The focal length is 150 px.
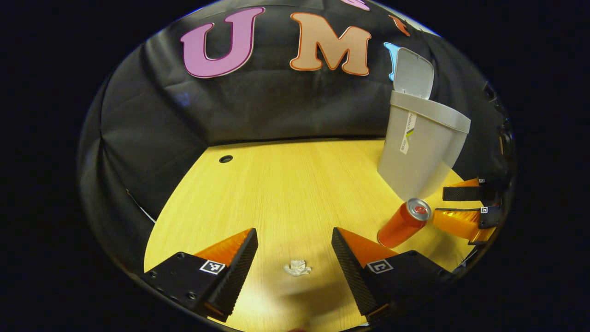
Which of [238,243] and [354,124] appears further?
[354,124]

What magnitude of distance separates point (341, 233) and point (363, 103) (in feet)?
1.78

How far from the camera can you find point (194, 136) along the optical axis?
0.49 m

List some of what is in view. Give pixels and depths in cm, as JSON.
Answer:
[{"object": "small crumpled paper", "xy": [297, 267], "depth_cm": 18.0}, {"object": "can", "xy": [402, 223], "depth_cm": 15.7}, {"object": "wooden table", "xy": [286, 184], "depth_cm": 35.8}, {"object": "grey bin", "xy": [421, 152], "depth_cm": 21.5}]

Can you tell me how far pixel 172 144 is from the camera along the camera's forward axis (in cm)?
42.6

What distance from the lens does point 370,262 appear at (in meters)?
0.07

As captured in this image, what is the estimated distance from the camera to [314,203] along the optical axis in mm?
304

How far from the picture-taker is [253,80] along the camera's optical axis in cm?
36.9

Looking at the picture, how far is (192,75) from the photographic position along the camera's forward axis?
296 millimetres

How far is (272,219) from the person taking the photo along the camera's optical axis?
0.888ft

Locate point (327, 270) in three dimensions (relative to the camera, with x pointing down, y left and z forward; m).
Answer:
(0.182, -0.050, 0.177)

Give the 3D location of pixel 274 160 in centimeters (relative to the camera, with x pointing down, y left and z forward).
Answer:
(-3.0, 6.7, 45.5)

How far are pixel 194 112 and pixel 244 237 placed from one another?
0.52 metres

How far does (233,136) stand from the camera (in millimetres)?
516

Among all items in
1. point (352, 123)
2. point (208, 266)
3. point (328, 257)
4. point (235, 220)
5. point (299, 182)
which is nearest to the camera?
point (208, 266)

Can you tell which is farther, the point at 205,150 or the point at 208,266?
the point at 205,150

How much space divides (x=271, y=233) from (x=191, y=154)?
20.66 inches

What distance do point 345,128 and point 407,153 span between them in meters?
0.33
